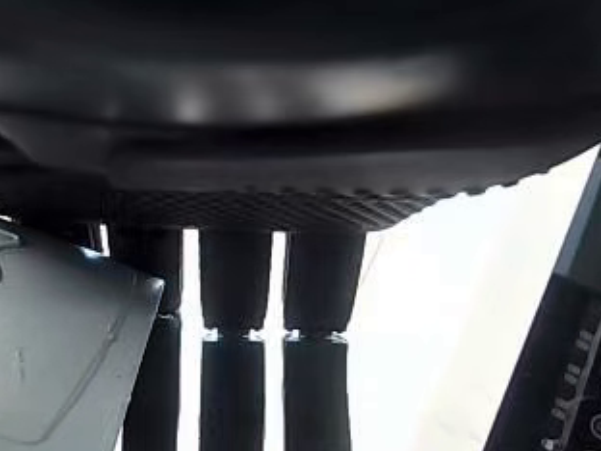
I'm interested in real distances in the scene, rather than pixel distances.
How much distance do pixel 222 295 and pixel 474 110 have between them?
0.087 metres

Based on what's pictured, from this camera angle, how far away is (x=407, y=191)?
0.074m

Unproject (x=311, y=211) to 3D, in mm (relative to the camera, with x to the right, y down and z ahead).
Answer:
(1, -2, 94)

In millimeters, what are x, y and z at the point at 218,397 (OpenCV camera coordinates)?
(-20, 44, 140)

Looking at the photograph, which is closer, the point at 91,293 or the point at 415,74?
the point at 415,74

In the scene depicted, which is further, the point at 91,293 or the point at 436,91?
the point at 91,293

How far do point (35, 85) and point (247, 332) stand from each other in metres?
0.103

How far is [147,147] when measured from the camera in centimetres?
6.2

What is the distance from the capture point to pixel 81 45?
0.049 meters

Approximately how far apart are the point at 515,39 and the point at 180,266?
93 mm

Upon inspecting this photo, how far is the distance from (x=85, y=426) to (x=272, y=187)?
0.195 ft

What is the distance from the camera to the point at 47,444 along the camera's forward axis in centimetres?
9.4

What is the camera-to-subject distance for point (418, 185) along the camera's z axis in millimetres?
71

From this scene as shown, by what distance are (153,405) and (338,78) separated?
0.351 ft

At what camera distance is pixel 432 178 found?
69mm

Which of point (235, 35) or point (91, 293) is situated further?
point (91, 293)

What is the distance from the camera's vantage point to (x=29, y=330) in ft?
0.324

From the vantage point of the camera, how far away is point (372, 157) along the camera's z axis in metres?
0.063

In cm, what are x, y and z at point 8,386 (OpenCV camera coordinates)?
(-5.1, 2.8, 9.4)

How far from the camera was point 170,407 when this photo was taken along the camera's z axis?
0.453ft
